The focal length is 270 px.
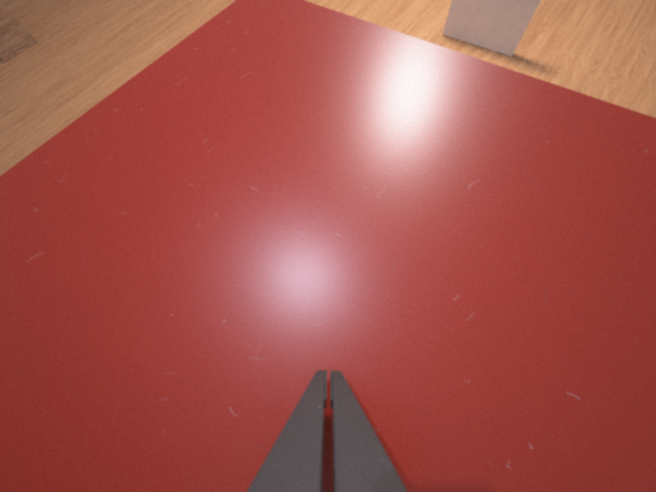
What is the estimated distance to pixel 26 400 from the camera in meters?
0.160

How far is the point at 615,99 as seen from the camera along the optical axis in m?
1.221

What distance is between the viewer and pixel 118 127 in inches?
9.68

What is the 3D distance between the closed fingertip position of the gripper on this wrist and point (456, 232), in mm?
118

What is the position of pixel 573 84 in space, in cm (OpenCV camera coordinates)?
(114.5, -75.3, 127.7)

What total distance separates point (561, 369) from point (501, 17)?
175.9 centimetres

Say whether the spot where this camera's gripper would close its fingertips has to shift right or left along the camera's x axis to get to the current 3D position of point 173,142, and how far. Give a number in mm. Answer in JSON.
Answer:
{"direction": "left", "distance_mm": 131}

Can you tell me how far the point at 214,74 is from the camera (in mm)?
264

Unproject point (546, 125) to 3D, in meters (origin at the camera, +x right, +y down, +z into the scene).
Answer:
(0.165, -0.091, 0.206)

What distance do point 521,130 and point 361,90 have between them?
13.0cm

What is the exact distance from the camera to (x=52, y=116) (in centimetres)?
151.0

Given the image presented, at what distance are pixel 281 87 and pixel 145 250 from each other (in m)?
0.179

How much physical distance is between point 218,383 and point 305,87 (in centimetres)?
24.1

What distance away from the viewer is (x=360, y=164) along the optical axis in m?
0.207

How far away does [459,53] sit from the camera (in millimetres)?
245

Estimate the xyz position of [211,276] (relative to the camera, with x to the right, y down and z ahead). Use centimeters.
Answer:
(-7.7, 2.0, 18.1)

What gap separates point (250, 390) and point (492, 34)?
1.863 meters

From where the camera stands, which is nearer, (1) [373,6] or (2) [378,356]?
(2) [378,356]

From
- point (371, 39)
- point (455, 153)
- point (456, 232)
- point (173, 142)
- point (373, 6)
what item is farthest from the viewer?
point (373, 6)

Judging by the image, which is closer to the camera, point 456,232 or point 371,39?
point 456,232

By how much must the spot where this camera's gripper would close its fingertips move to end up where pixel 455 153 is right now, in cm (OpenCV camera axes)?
(9.4, -13.4, 6.4)

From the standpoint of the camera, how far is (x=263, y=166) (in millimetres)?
214

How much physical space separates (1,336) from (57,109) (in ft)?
6.722

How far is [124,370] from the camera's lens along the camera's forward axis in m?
0.162

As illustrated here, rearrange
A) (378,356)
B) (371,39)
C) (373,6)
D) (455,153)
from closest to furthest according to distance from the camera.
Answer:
(378,356) → (455,153) → (371,39) → (373,6)

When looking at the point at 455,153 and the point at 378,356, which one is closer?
the point at 378,356
